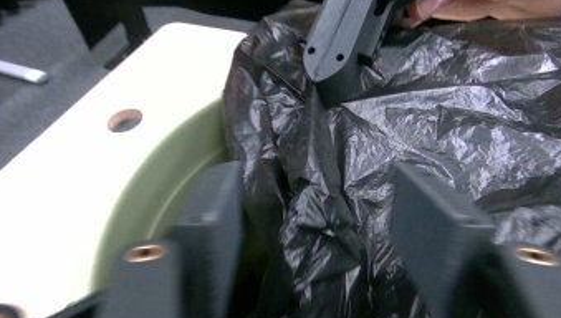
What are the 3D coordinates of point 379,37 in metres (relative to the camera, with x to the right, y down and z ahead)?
(0.037, -0.046, 0.135)

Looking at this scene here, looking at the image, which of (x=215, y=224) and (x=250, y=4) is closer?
(x=215, y=224)

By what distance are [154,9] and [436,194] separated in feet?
6.59

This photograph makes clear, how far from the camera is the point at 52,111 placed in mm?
1457

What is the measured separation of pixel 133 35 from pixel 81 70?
303 mm

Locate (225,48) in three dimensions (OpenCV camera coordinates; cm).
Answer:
(-8.7, -17.5, 57.3)

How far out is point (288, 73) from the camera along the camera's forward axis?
0.15 metres

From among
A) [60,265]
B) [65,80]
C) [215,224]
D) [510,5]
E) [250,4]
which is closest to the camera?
[215,224]

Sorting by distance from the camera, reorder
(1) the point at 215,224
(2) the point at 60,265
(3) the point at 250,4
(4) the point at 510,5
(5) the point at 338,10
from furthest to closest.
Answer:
(3) the point at 250,4 > (2) the point at 60,265 > (4) the point at 510,5 > (5) the point at 338,10 > (1) the point at 215,224

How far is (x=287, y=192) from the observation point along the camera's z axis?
11.3 centimetres

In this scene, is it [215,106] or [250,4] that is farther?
[250,4]

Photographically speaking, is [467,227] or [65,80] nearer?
[467,227]

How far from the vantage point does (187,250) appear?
0.07 meters

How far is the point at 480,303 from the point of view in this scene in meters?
0.07

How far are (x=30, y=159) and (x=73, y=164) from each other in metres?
0.06

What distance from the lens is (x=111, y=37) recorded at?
1.83m

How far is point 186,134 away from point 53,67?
72.68 inches

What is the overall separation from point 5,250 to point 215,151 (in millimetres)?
295

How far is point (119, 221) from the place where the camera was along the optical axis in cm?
14.5

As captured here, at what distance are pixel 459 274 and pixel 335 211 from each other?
0.05m

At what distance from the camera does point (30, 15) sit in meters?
2.01

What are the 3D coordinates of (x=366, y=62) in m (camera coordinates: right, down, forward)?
(0.033, -0.037, 0.136)

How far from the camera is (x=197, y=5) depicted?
1594 millimetres
